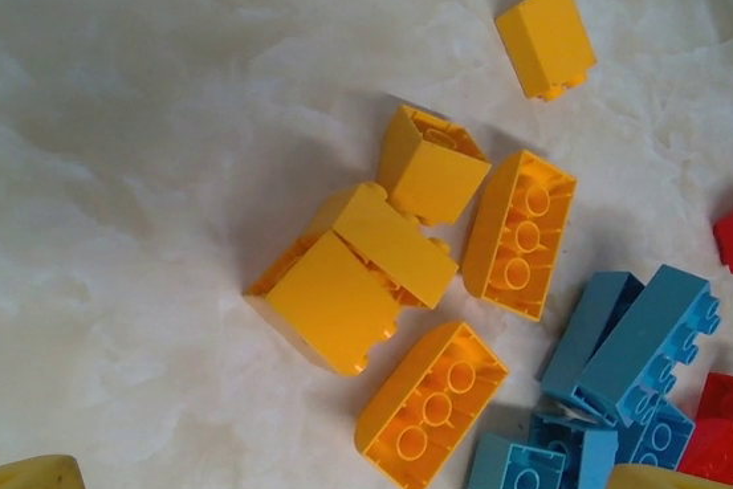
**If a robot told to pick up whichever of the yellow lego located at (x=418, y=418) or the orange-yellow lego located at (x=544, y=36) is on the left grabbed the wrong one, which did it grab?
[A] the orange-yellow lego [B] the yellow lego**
A

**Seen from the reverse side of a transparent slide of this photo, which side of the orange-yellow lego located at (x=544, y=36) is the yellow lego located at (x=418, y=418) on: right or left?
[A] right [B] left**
A

